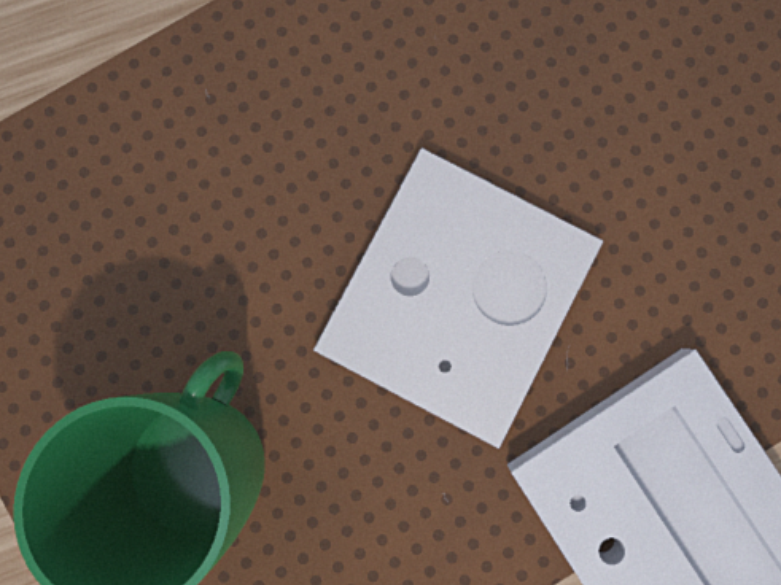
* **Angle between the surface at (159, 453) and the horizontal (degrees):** 0
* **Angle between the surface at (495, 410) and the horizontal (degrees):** 0
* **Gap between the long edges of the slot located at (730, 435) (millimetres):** 8
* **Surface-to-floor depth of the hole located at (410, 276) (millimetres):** 9
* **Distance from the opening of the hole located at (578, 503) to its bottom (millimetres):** 10
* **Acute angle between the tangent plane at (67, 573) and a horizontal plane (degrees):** 89
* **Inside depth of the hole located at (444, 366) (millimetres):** 12
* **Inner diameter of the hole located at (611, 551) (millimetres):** 15
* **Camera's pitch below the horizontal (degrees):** 85
